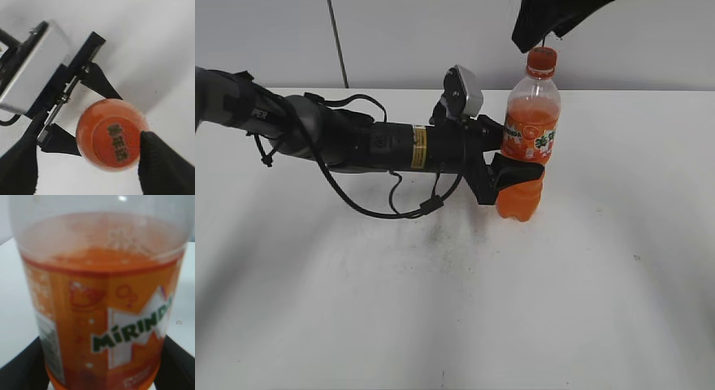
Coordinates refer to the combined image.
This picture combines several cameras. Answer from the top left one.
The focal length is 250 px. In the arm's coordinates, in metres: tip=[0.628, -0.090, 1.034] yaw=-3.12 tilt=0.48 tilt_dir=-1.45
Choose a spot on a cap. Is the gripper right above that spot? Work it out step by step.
Cap: at (115, 135)
Spot straight below the gripper: (91, 144)
Gap right in the picture ≈ 0.014 m
Gap up in the picture ≈ 0.007 m
Picture right, in the arm's axes = (cos(yaw), sin(yaw)) = (cos(-3.12), sin(-3.12)) = (-1.000, -0.022)
Picture up, in the arm's axes = (-sin(yaw), cos(yaw)) = (0.022, -1.000)
Move = gap right × picture right + gap up × picture up = 0.014 × (-1.000, -0.022) + 0.007 × (0.022, -1.000) = (-0.014, -0.007) m
New position = tip + move = (0.628, -0.090) + (-0.014, -0.007) = (0.614, -0.097) m
Length of the move = √((-0.014)² + (-0.007)²) = 0.016 m
Lined up (within 0.02 m)? 0.016 < 0.02, so yes
